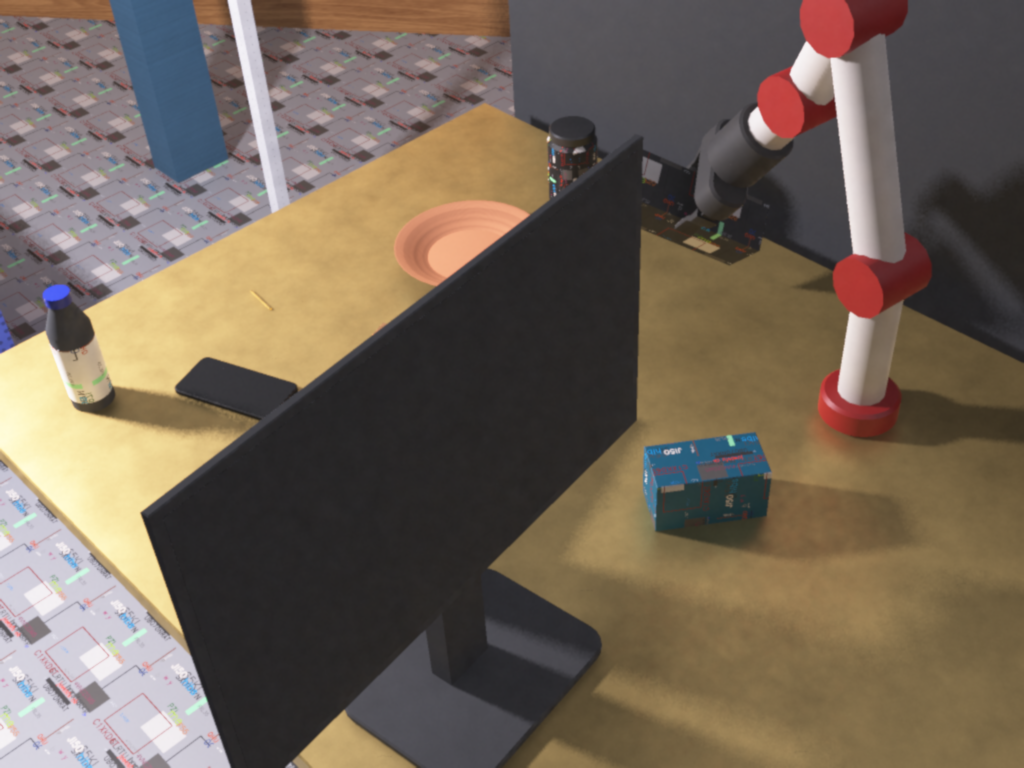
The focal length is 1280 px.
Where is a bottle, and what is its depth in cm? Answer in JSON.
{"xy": [77, 352], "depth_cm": 149.6}
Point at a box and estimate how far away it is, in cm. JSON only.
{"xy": [706, 481], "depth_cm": 132.8}
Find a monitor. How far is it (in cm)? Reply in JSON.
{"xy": [417, 504], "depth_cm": 102.2}
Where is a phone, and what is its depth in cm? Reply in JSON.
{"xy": [235, 388], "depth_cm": 156.4}
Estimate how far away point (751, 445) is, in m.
1.363
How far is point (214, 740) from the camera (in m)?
2.244
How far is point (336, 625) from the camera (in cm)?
99.6
